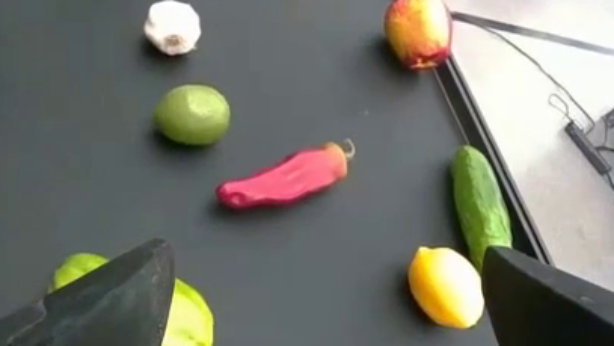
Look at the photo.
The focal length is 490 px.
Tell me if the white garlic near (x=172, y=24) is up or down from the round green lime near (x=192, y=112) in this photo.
Up.
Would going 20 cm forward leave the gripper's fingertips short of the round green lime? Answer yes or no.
Yes.
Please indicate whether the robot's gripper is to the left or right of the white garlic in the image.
Right.
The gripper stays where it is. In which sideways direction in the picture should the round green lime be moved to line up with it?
Right.
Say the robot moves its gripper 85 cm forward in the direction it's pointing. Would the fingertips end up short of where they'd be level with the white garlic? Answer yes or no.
No.
